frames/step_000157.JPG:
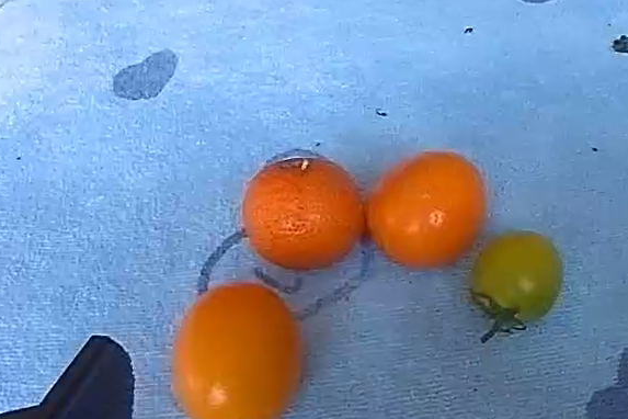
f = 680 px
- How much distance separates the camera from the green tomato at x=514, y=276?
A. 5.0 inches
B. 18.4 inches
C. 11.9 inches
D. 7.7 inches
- D
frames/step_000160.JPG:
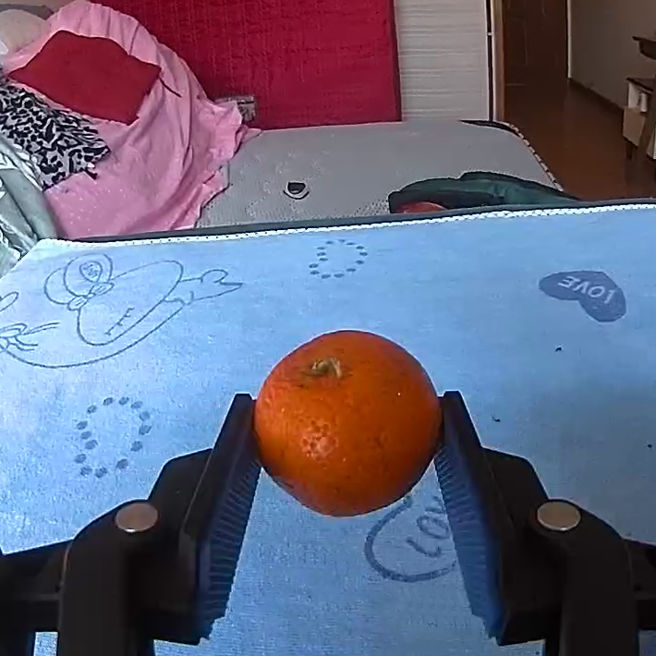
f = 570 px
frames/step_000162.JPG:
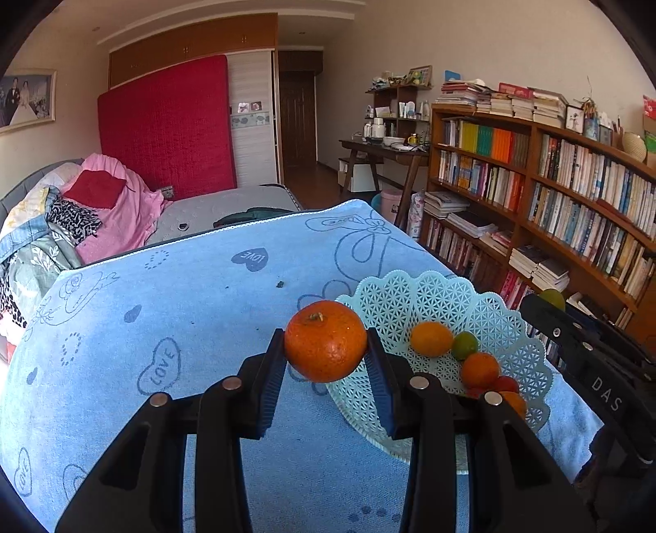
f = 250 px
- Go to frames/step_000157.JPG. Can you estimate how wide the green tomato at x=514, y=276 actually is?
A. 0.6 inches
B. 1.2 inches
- B
